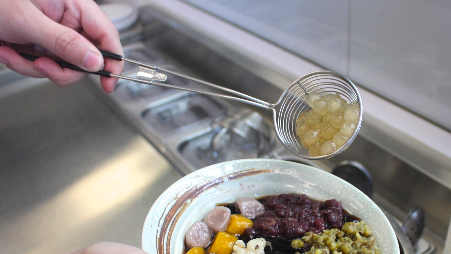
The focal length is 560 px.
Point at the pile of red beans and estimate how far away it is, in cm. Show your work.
Pixel: (298, 216)
Edges: (253, 219), (358, 218)
Size in pixels = sqrt((358 - 253)^2 + (219 - 218)^2) = 105 px
Actual size ≈ 7.6 cm
Depth = focal length * actual size / size in pixels = 560 * 7.6 / 105 = 40.5 cm
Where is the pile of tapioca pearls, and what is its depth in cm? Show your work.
Pixel: (327, 123)
Edges: (306, 147), (345, 100)
Size in pixels = sqrt((345 - 306)^2 + (147 - 100)^2) = 61 px
Actual size ≈ 4.6 cm
Depth = focal length * actual size / size in pixels = 560 * 4.6 / 61 = 42.2 cm
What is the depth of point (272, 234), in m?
0.41
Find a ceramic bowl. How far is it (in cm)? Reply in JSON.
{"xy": [262, 184], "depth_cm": 43.4}
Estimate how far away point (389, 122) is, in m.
0.54
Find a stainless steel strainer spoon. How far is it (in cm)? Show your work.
Pixel: (278, 109)
Edges: (20, 53), (361, 117)
Size in pixels = sqrt((361 - 20)^2 + (117 - 53)^2) = 347 px
Actual size ≈ 27.0 cm
Depth = focal length * actual size / size in pixels = 560 * 27.0 / 347 = 43.6 cm
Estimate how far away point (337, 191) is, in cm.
41.8
